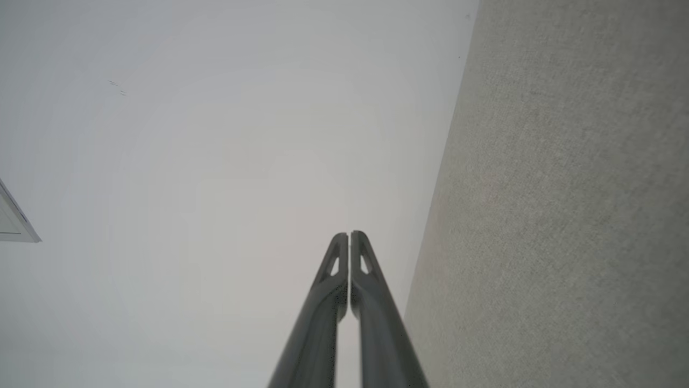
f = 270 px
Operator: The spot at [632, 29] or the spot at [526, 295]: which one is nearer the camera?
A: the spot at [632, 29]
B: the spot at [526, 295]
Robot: A
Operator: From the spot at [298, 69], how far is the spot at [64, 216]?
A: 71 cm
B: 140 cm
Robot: A
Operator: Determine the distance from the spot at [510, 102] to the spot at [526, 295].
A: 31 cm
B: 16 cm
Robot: B
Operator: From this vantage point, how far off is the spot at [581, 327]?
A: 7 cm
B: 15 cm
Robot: B
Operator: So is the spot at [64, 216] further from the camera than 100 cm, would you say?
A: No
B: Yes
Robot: A
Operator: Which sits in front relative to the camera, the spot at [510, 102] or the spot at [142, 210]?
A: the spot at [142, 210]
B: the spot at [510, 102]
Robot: B
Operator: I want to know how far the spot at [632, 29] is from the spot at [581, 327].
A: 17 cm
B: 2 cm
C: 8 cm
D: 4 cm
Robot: A
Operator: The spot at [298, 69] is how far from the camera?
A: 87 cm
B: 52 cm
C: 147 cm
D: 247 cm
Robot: B
